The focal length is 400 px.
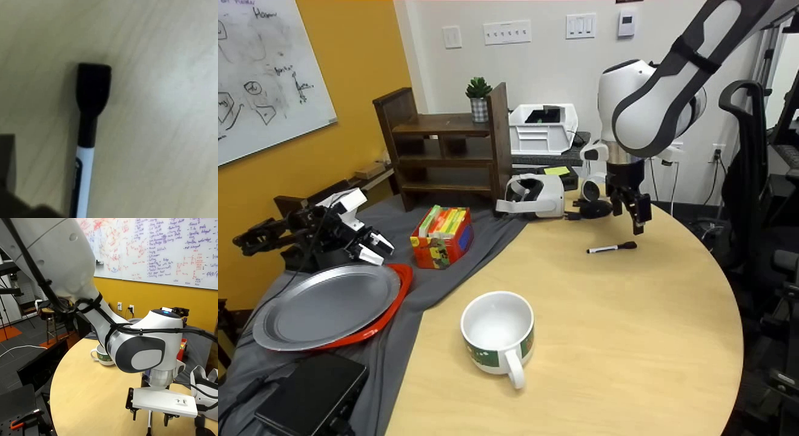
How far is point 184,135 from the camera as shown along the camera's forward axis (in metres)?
0.25

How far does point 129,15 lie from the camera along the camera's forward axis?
22.6 centimetres

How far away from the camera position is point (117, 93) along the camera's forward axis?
9.23 inches

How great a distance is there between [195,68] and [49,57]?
3.32 inches

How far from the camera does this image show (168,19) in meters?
0.23

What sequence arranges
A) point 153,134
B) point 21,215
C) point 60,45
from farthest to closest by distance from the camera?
point 153,134 > point 60,45 > point 21,215

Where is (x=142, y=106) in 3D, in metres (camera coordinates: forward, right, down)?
(0.239, 0.019, -0.002)

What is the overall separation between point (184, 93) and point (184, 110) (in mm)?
10

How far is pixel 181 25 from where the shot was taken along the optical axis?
233 millimetres

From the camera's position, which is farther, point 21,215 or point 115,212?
point 115,212

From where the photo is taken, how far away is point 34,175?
0.770 ft

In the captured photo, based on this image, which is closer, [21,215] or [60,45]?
[21,215]

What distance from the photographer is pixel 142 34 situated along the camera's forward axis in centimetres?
23.0

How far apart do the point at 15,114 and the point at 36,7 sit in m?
0.06

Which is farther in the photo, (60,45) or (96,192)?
(96,192)

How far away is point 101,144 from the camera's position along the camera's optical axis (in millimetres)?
239

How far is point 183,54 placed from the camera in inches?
9.35

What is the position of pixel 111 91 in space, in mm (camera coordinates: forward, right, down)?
(233, 1, -10)

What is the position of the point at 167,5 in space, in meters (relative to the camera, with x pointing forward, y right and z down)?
(0.229, 0.032, -0.057)

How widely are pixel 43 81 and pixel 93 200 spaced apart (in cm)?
8.0

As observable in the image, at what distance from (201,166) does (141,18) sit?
98 millimetres

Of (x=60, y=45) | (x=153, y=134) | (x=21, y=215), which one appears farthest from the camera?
(x=153, y=134)

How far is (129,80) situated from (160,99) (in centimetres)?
2.2
